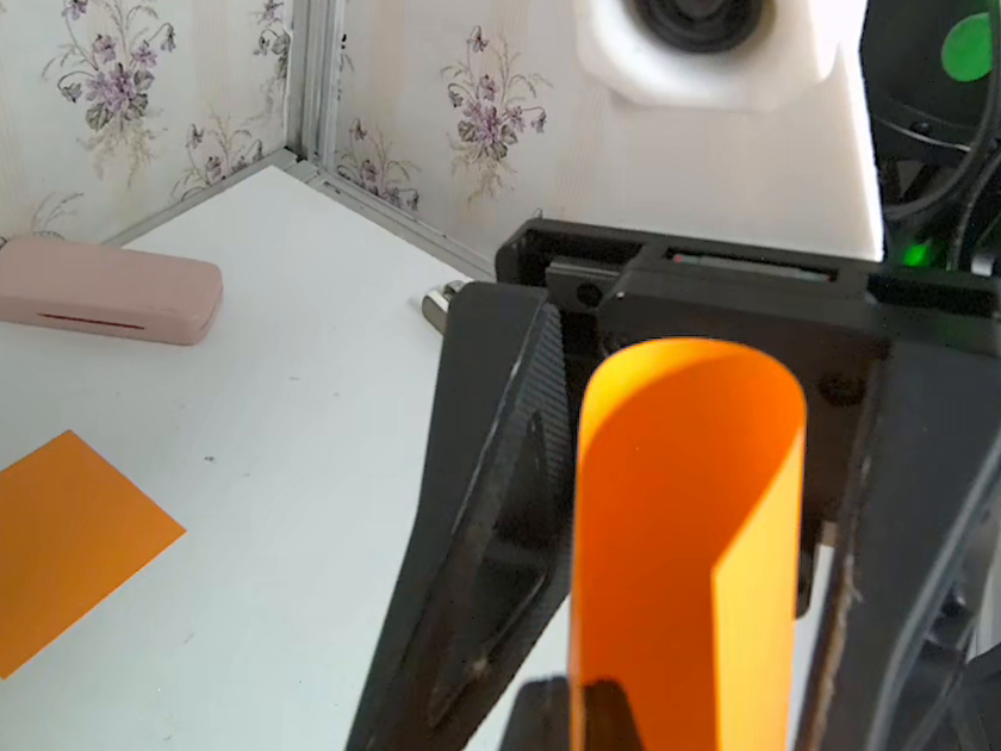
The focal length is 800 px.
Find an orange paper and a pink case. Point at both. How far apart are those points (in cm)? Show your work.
Orange paper: at (18, 558), depth ≈ 49.5 cm
Pink case: at (106, 290), depth ≈ 63.6 cm
Offset in the image plane ≈ 15.3 cm
Depth offset = 63.6 - 49.5 = 14.1 cm
Total distance = √(offset in the image plane² + depth offset²) = √(15.3² + 14.1²) = 20.8 cm
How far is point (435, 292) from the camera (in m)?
0.743
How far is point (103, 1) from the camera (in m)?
0.646
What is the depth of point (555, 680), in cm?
9.3
